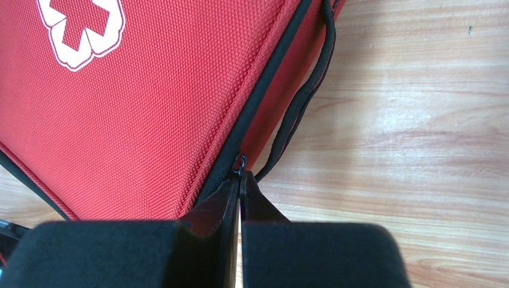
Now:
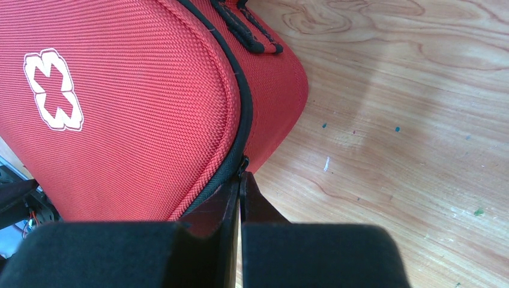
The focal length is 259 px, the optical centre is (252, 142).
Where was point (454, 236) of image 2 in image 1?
out of view
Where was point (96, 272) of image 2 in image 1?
on the gripper
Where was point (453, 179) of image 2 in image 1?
out of view
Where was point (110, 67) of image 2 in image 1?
out of view
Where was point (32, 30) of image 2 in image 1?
out of view
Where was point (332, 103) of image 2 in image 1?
out of view
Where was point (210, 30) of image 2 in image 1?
out of view
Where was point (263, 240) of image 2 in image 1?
on the gripper
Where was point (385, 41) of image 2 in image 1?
out of view
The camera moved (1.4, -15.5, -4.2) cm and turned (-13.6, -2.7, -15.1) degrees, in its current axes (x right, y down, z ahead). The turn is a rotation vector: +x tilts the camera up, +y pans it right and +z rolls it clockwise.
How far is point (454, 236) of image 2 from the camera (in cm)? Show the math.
Same point in image 1: out of view, so can't triangulate
Estimated depth ≈ 16.1 cm
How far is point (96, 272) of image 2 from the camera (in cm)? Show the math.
Same point in image 1: it moves with the camera, so can't triangulate
Estimated depth ≈ 3.0 cm
